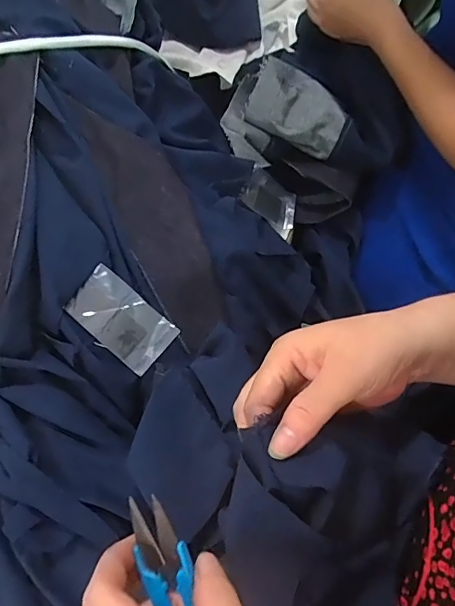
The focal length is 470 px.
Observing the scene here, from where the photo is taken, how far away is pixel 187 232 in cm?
45.1

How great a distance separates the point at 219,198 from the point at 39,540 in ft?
1.187

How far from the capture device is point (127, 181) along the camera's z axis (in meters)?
0.449

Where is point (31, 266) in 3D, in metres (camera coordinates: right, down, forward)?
(-0.169, -0.032, 0.406)

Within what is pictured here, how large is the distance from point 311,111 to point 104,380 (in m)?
0.391

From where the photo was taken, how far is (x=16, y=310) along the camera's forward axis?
15.68 inches

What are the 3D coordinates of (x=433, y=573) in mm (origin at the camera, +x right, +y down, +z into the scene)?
(123, 163, 283)

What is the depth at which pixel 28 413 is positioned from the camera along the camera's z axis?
0.390 metres

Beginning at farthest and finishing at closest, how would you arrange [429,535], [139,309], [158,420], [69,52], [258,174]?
[258,174], [69,52], [139,309], [158,420], [429,535]

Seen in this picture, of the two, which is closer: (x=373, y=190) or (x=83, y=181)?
(x=83, y=181)

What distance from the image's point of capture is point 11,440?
1.250ft

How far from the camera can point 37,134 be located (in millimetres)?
433

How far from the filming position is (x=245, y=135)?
0.563m

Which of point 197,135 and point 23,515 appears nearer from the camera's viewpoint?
point 23,515

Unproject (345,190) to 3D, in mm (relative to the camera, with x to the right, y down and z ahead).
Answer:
(144, -138, 577)

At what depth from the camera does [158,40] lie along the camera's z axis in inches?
25.20

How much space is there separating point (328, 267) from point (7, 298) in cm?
38.2

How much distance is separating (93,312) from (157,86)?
254mm

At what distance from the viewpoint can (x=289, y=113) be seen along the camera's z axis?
56.8 cm

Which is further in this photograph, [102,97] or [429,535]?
[102,97]

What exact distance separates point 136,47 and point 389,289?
418 mm

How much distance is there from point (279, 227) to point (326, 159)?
0.099m

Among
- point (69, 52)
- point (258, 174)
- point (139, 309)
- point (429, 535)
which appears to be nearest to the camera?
point (429, 535)
